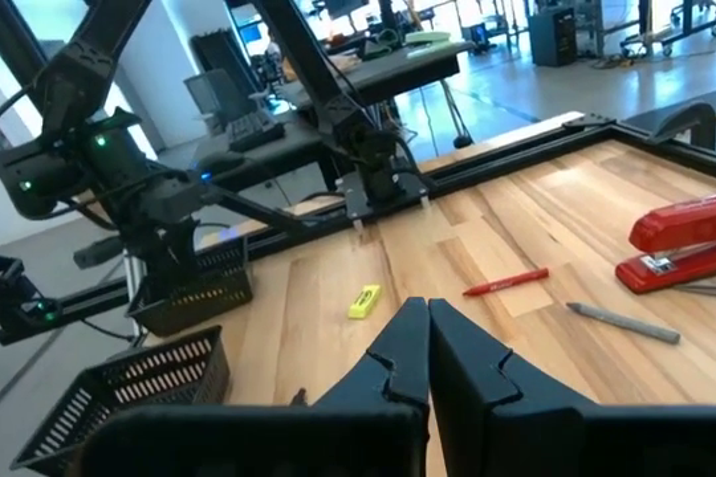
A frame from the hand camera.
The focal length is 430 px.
**What's the left/right, up/down, in/out move that gets the jaws onto the slim grey stick in centimetres?**
About 17.9 cm right, 12.6 cm down and 20.1 cm forward.

**How far are you from the flat yellow eraser? Measure from the fingertips. Give it in centimetres.**
roughly 37.6 cm

**L/R offset to the short red crayon from the tips in centimetres?**
Probably 10.8 cm right.

**Checking: how far is the short red crayon from my camera right now in centimetres?**
Its depth is about 43.3 cm.

